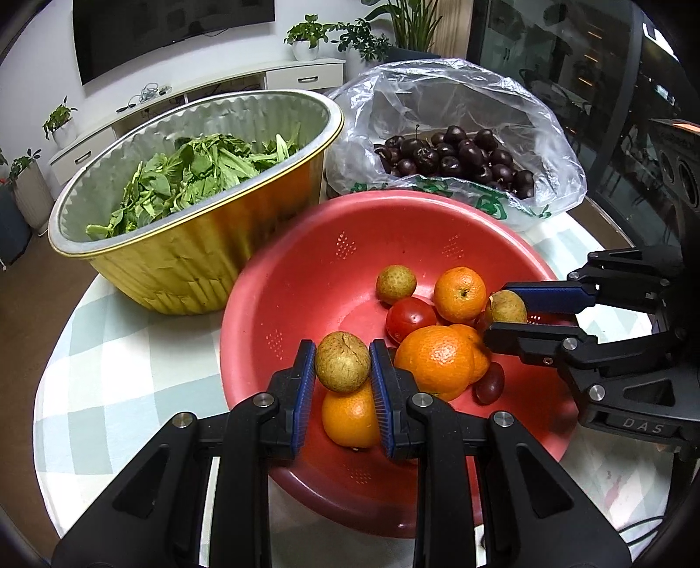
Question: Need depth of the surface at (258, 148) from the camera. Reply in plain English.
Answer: I'd say 261 mm.

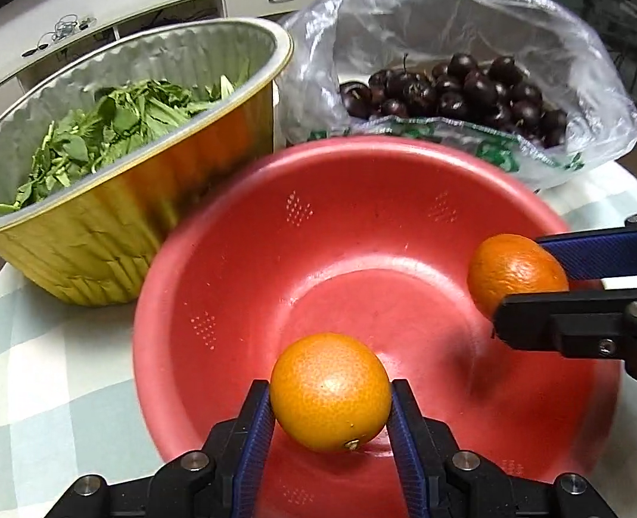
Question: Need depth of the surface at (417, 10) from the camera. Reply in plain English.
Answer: I'd say 230 mm.

